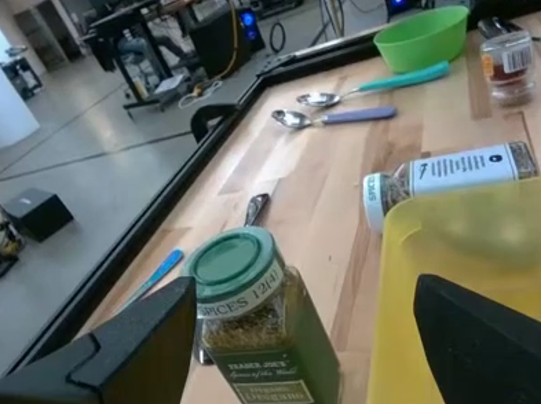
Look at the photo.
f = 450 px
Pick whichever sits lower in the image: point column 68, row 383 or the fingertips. Point column 68, row 383
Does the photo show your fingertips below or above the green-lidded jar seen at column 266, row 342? Above
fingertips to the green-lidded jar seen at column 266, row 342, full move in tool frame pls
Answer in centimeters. Left by 1.0 cm, then down by 6.2 cm, then forward by 6.5 cm
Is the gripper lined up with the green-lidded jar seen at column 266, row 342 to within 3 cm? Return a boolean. False
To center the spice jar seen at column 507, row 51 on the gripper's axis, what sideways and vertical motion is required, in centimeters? Right by 20.1 cm, then up by 5.9 cm
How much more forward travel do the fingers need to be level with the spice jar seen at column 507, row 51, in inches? 12.6 in
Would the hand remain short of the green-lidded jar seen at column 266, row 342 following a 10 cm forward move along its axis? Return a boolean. False
